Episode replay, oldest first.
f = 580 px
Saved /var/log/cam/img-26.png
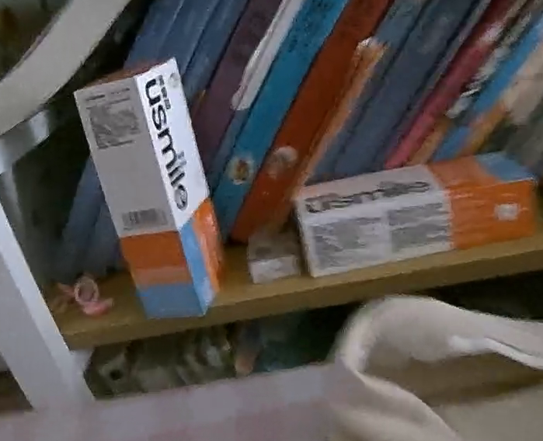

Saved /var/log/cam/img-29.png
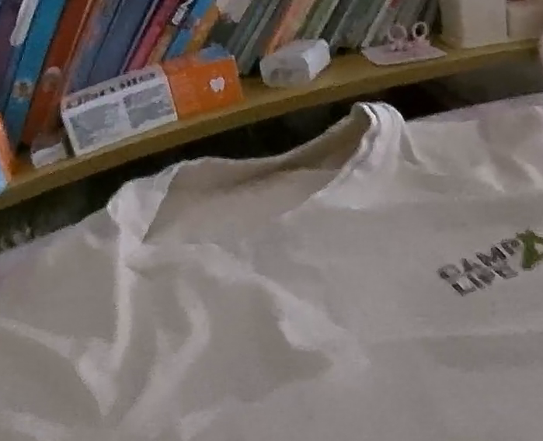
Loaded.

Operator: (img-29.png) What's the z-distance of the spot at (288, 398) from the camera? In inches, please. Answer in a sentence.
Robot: The camera is 9.9 inches from the spot at (288, 398).
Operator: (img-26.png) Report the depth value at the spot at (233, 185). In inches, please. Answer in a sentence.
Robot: That's 15.2 inches.
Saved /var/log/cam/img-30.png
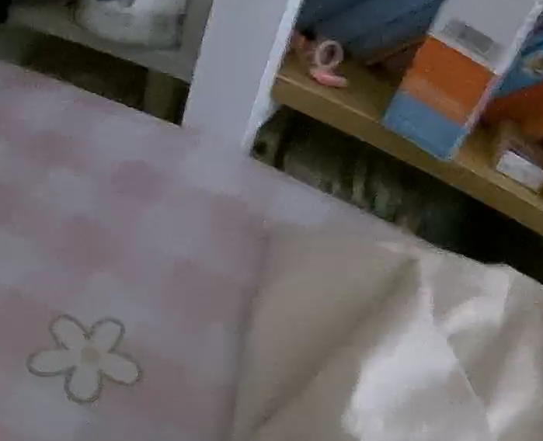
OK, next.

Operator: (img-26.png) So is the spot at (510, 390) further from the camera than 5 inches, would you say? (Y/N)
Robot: Y
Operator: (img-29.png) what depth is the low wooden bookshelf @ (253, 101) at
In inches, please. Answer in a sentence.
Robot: I'd estimate 18.6 inches.
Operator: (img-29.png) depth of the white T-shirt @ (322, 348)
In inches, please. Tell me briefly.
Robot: 10.8 inches.
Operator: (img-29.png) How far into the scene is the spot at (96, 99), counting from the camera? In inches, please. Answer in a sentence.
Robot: It's 17.4 inches away.
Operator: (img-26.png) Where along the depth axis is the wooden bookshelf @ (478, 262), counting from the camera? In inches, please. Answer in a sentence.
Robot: Its depth is about 13.1 inches.
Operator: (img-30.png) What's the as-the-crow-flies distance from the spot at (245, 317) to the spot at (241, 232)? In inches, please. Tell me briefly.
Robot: Just about 2.1 inches.
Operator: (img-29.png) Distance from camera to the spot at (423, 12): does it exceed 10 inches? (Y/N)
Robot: Y
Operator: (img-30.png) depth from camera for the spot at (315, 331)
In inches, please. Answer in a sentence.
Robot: That's 8.4 inches.
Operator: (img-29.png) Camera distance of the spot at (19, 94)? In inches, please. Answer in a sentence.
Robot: That's 18.4 inches.
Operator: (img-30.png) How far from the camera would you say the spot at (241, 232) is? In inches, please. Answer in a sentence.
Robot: I'd say 10.4 inches.
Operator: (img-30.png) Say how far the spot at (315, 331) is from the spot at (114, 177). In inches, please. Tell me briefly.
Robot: Around 5.0 inches.
